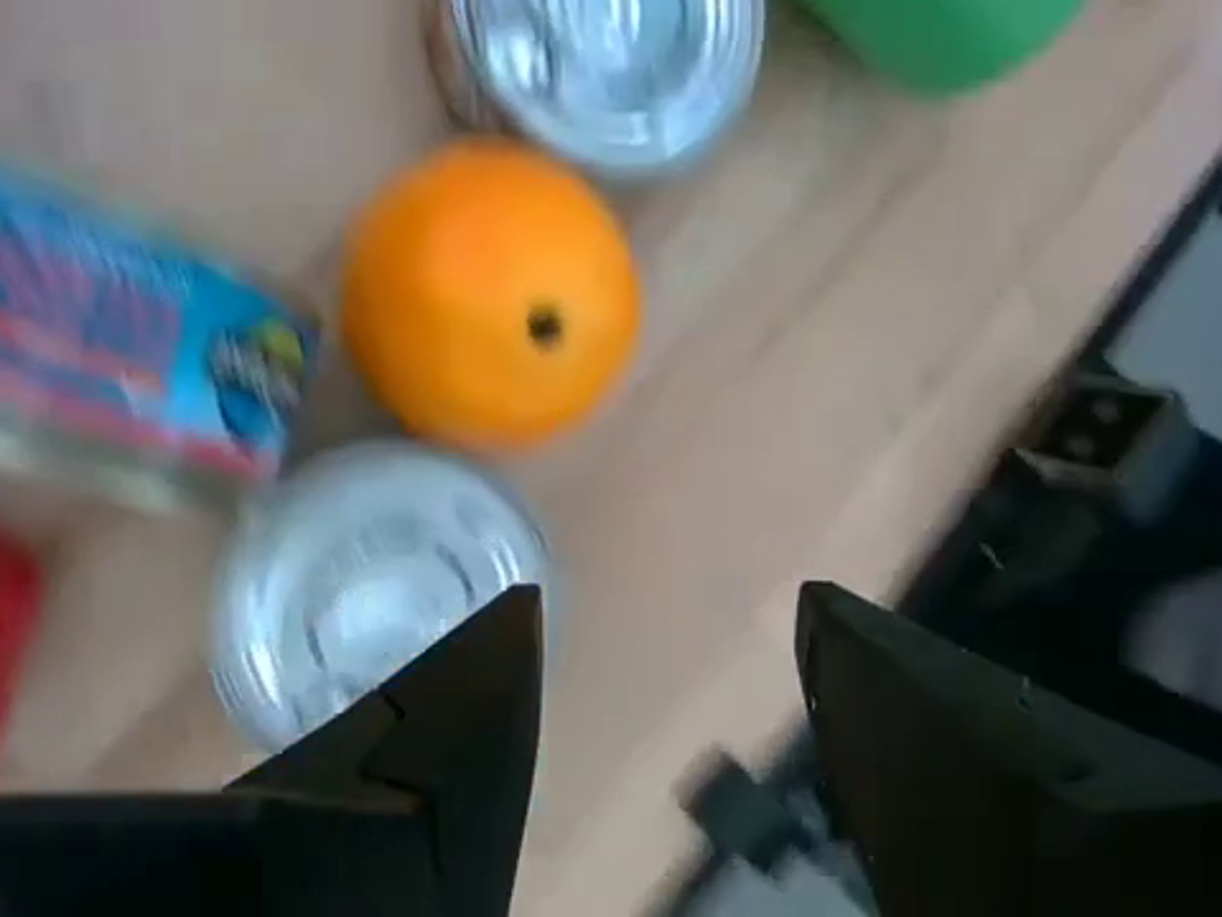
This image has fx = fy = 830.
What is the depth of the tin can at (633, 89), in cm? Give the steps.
Real size ~ 8.5 cm
Edges: (441, 89), (752, 89)
Apparent size = 752 - 441 = 311 px
Distance = focal length * real size / apparent size = 830 * 8.5 / 311 = 22.7 cm
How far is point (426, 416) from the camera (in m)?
0.18
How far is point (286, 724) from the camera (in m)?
0.19
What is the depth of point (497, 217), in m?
0.18
